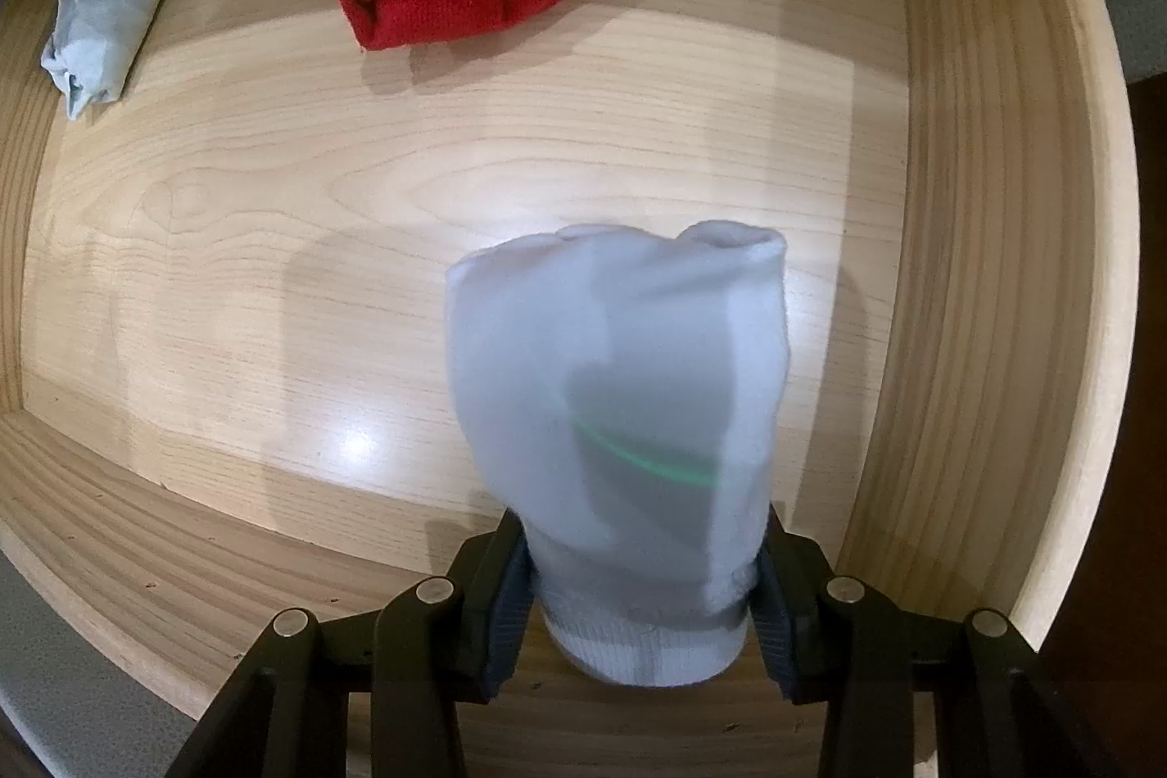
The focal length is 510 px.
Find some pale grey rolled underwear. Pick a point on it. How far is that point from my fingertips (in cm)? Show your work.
Where the fingertips would meet: pixel (658, 509), depth ≈ 12.9 cm
Pale grey rolled underwear: pixel (621, 425), depth ≈ 7.8 cm
Ahead = object depth − fingertip depth = 7.8 − 12.9 = -5.1 cm
Right of the fingertips ≈ -0.6 cm
Down from the fingertips ≈ -2.8 cm
Total distance = √(ahead² + right² + down²) = √((-5.1)² + (-0.6)² + (-2.8)²) = 5.8 cm
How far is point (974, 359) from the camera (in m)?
0.11
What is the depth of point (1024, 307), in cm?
8.9
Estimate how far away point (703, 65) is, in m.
0.13
